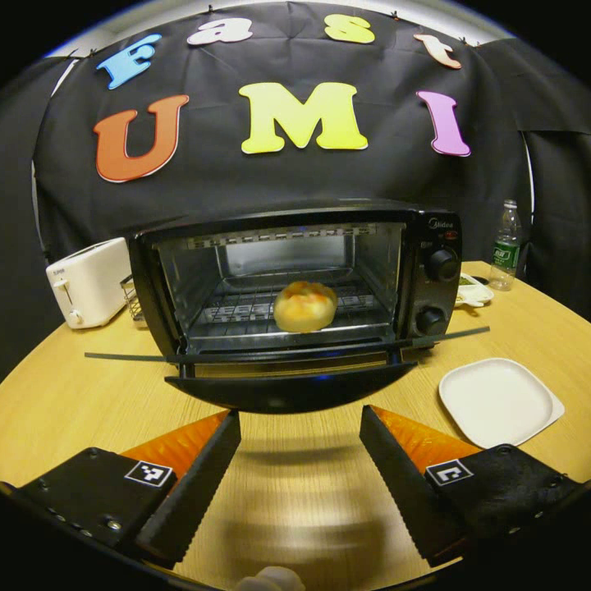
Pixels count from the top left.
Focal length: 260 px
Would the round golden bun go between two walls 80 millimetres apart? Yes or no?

Yes.

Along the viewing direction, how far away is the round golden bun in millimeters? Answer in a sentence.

Seen from the camera, the round golden bun lies at a depth of 250 millimetres.

